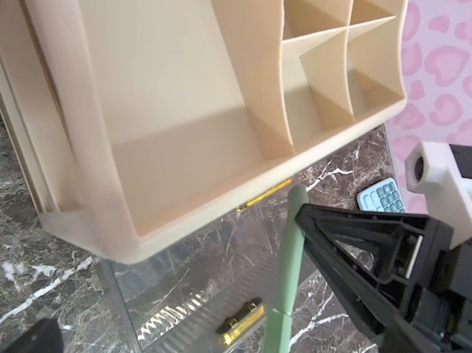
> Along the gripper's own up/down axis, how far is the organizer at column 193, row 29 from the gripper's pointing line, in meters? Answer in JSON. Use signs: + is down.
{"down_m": -0.065}
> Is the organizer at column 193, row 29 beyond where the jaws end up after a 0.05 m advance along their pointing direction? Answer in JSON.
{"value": true}
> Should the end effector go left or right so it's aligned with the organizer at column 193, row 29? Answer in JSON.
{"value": "left"}
